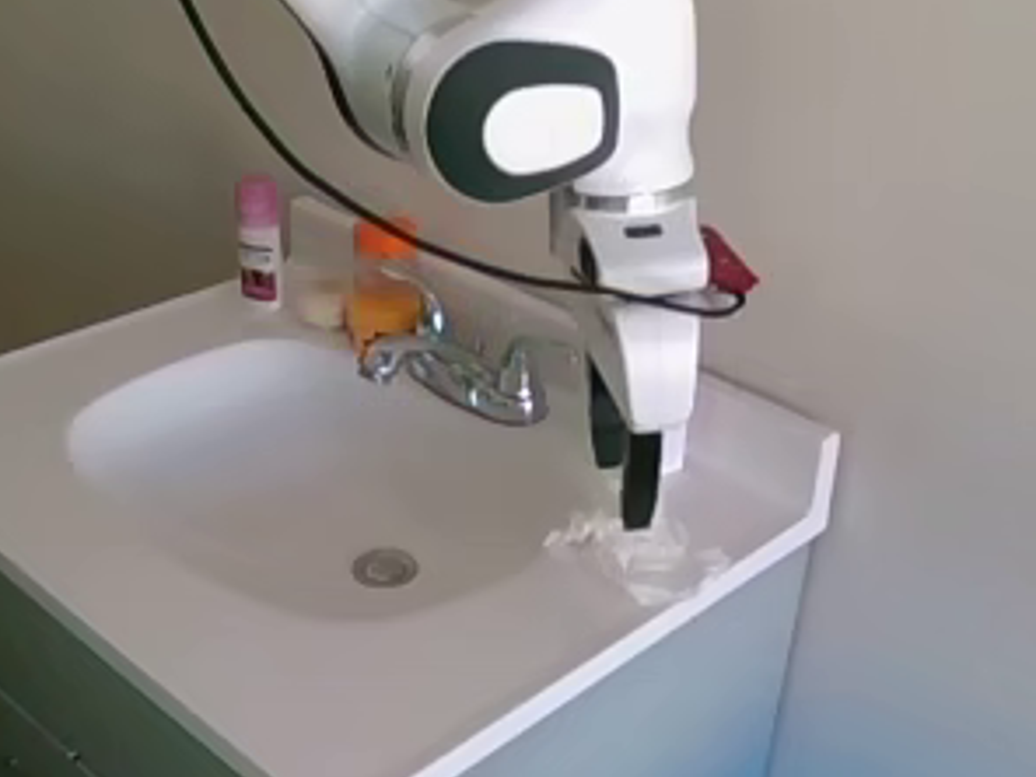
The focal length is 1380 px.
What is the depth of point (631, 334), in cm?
76.9
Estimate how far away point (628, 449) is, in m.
0.847
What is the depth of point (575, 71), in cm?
71.2
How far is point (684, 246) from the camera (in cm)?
76.9
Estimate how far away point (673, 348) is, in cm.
77.4
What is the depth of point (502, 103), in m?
0.703
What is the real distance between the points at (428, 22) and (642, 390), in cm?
22.9
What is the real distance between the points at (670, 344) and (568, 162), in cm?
11.5
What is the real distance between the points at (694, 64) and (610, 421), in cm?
25.7
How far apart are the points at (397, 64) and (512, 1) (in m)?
0.071
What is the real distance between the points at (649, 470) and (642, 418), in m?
0.076
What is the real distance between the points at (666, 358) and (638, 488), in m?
0.116
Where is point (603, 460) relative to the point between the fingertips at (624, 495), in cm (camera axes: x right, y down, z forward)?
-1.2, -2.6, 2.9
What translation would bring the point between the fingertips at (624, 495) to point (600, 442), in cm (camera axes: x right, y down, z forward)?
-1.5, -3.8, 2.1
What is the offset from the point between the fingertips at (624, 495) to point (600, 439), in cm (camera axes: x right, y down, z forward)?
-1.5, -4.0, 2.0
